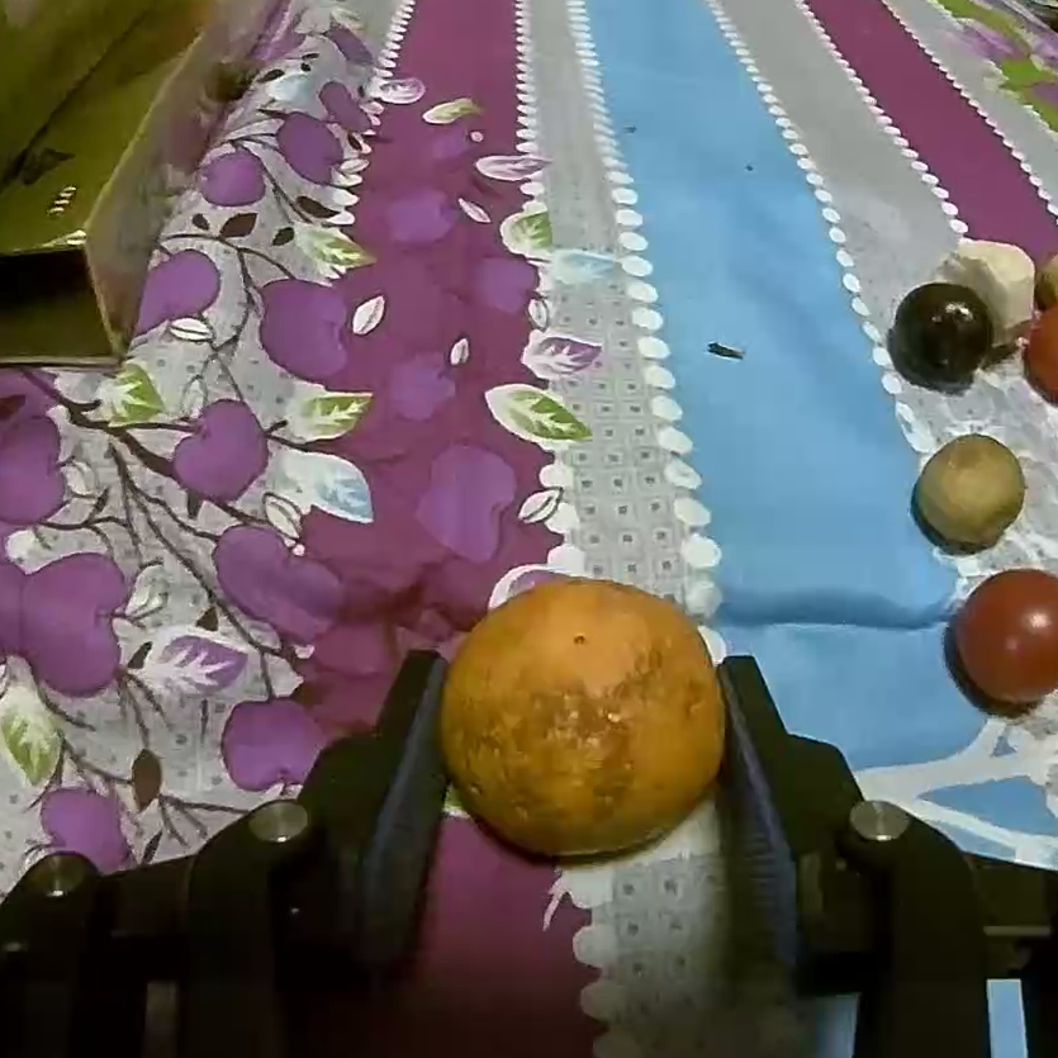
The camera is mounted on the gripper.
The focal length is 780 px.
Prompt: Estimate depth: the round fruit located at (582, 722). Use centimeters. Number only.
Response: 9.6

Prompt: Can I get the width of the round fruit located at (582, 722)? Use centimeters. Number only.
Response: 3.9

